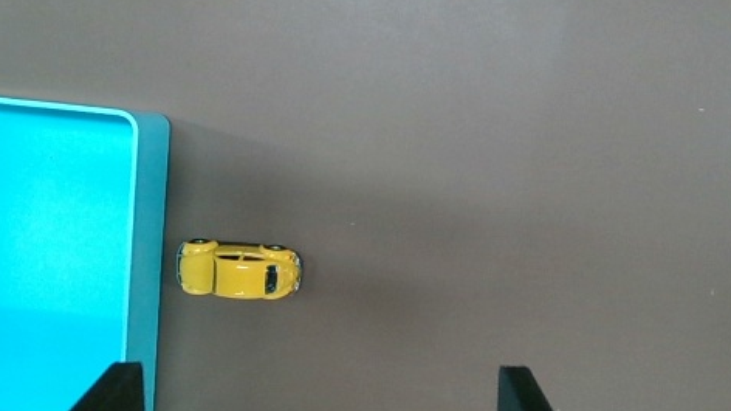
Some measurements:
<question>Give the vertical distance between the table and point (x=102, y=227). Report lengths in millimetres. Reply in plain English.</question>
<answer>It's 0 millimetres up.</answer>
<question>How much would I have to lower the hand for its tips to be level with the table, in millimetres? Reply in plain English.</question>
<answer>The drop is 386 millimetres.</answer>
